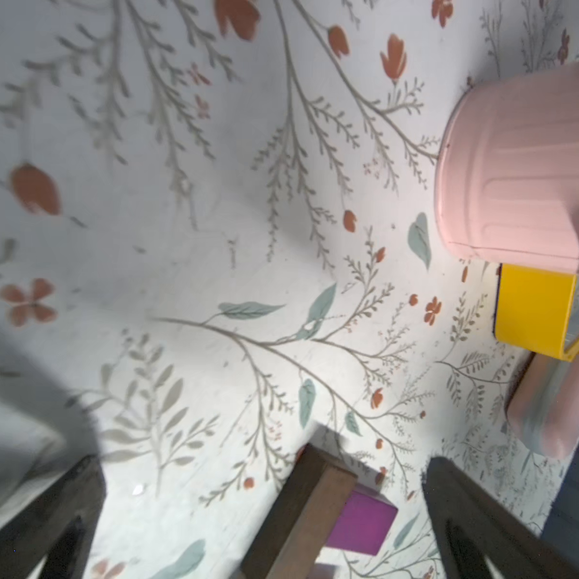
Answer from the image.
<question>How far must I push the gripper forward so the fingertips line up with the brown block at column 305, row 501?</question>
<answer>0.026 m along the approach axis.</answer>
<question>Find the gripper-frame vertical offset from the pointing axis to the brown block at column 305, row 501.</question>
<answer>Move 0.055 m down.</answer>
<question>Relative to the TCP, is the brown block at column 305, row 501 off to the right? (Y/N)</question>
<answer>Y</answer>
